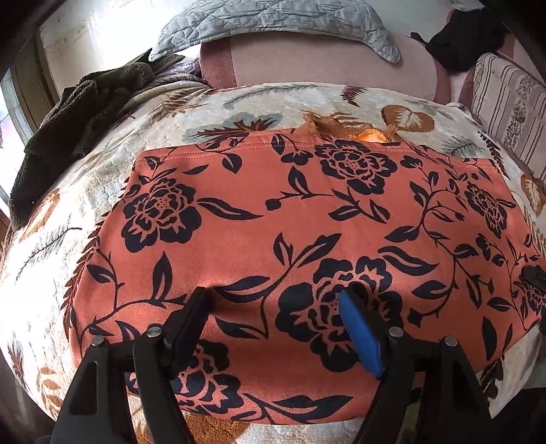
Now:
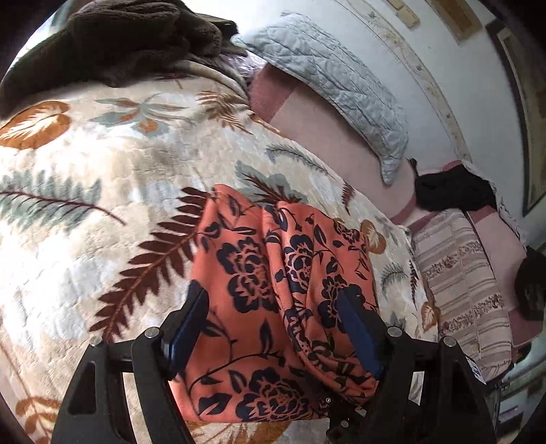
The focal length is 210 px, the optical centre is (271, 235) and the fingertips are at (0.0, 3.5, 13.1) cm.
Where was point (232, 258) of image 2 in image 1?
[138, 204]
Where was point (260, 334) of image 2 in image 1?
[153, 274]
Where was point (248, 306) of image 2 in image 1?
[142, 243]
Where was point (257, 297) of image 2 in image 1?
[155, 230]
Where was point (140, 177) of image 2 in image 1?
[90, 193]
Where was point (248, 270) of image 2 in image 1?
[149, 206]
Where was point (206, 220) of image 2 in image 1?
[128, 188]
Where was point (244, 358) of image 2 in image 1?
[131, 305]
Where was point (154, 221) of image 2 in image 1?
[99, 215]
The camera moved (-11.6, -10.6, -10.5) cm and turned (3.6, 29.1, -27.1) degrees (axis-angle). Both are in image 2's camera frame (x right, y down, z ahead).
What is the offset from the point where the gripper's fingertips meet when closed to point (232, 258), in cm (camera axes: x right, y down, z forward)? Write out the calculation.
Match in image 1: (138, 204)
Lens distortion: too large to triangulate
Depth by eye ≈ 19.0 cm
Right of the camera = (x - centre x) × depth / focal length = (232 - 271) × 19.0 / 210 = -3.5 cm
Down from the camera = (y - centre y) × depth / focal length = (258 - 235) × 19.0 / 210 = 2.1 cm
From the fingertips = (right, down, depth) - fingertips = (-3.5, 2.1, 19.0) - (0.0, 3.5, 13.1) = (-3.5, -1.4, 5.9) cm
Between the fingers? no
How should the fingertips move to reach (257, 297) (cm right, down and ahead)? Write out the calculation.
Match in image 1: (155, 230)
Lens distortion: noticeable, but triangulation still works here
With the camera's turn undone = (155, 230) rotated by (-3.6, -29.1, 27.1) degrees = (-29, 125)
Disparity in x = -29 - 257 = -286 px
Pixels from centre = -29 - 271 = -300 px
Depth = (focal length × move right - pixels from centre × move ahead) / disparity = (210 × (-11.6) - (-300) × (-10.5)) / (-286) = (-2436 - 3150) / (-286) = -5586 / (-286) = 19.5 cm
Right of the camera ≈ -1.4 cm
Down from the camera ≈ 6.0 cm
From the fingertips = (right, down, depth) - fingertips = (-1.4, 6.0, 19.5) - (0.0, 3.5, 13.1) = (-1.4, 2.5, 6.4) cm
Between the fingers? no
